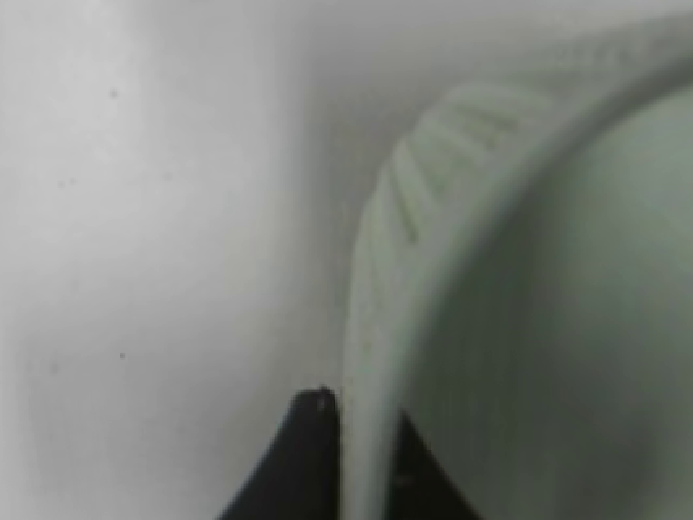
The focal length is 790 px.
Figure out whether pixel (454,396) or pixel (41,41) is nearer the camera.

pixel (41,41)

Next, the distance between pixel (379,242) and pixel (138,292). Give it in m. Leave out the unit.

0.045

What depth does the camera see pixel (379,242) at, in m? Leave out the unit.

0.146

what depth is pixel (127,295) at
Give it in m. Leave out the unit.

0.145

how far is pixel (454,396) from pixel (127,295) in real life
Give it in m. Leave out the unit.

0.064

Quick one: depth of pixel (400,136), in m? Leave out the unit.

0.140

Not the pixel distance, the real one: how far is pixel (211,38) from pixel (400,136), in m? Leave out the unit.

0.037

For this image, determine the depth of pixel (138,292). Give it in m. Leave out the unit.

0.145

